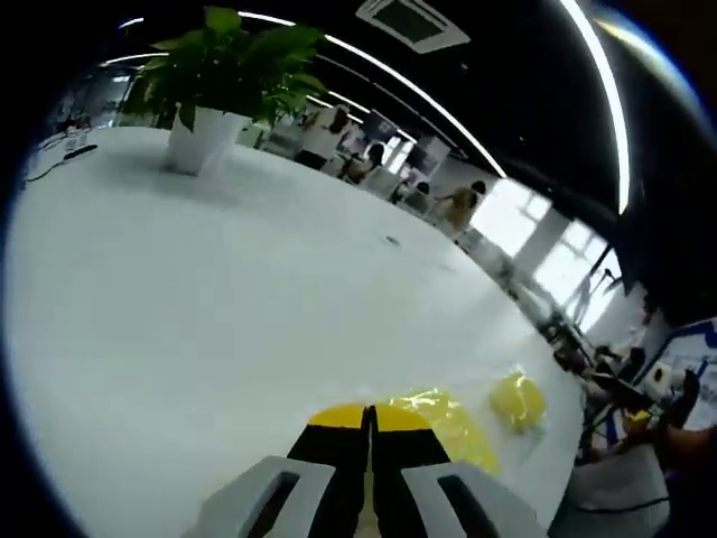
Prompt: What distance is point <331, 392> from the camera at? Tell me briefly.
Response: The camera is 0.156 metres from point <331, 392>.

Prompt: How far does point <323, 244> lie from the point of view of this shot? Tell me briefly.
Response: Approximately 0.338 metres.

Prompt: I'd like the distance from the camera to point <379, 229>. Tell me briefly.
Response: I'd estimate 0.581 metres.

Prompt: What depth would a depth sensor at the camera report for point <509, 240>? Tell me briefly.
Response: 4.241 metres.

Prompt: Out of point <286, 248> and point <357, 263>, which is closer in? Tell me briefly.
Response: Point <286, 248>, by the look of it.

Prompt: How far is point <323, 244> away from point <357, 263>? Tell me briefly.
Response: approx 0.059 metres

